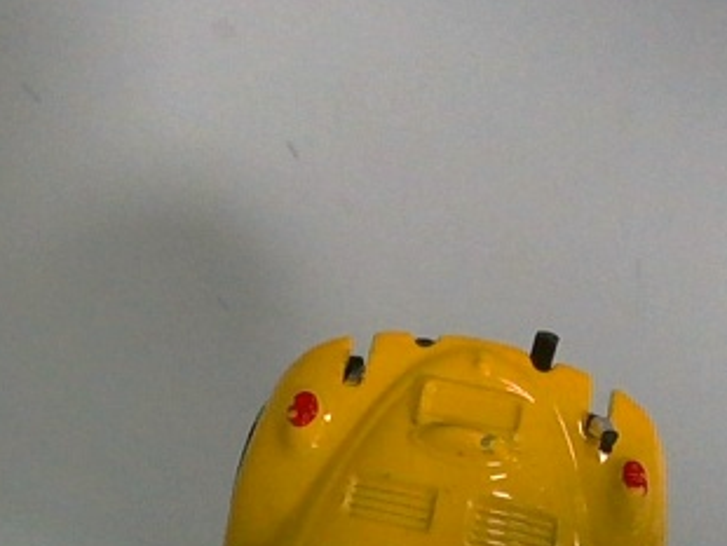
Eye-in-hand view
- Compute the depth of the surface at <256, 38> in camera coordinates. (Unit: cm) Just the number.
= 21.0
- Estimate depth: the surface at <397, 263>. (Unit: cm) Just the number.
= 21.2
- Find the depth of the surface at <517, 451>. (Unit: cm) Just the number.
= 8.3
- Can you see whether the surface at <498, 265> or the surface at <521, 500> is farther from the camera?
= surface at <498, 265>
